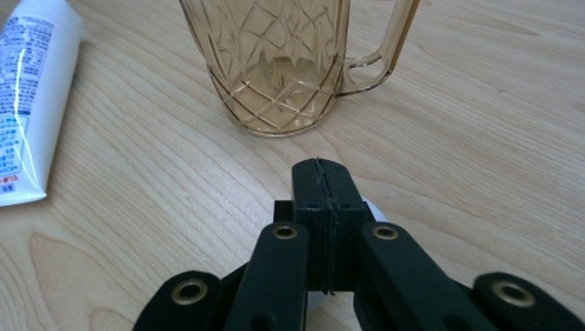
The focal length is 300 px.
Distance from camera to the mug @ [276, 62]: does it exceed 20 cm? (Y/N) N
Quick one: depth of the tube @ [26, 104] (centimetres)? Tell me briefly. Approximately 16.4 cm.
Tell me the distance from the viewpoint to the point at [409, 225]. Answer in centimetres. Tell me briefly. The depth is 13.1 cm.
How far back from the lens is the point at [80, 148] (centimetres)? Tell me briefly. Maybe 17.4 cm.
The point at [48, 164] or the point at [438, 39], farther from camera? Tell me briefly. That's the point at [438, 39].
